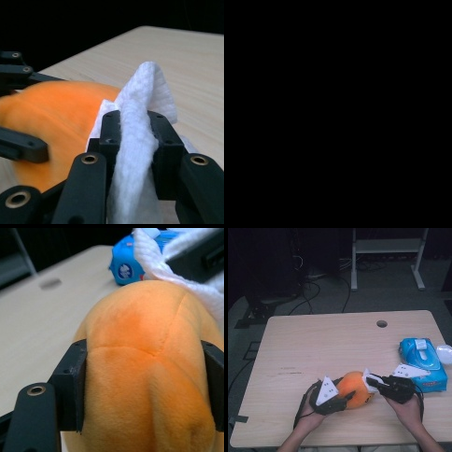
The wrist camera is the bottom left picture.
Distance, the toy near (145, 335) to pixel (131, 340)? I'd say 6 millimetres.
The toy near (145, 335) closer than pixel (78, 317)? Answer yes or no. Yes
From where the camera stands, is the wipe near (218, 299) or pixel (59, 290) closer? The wipe near (218, 299) is in front.
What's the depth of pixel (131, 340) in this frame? It's about 82 millimetres away.
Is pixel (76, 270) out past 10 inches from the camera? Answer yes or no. Yes
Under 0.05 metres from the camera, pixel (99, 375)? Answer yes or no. No
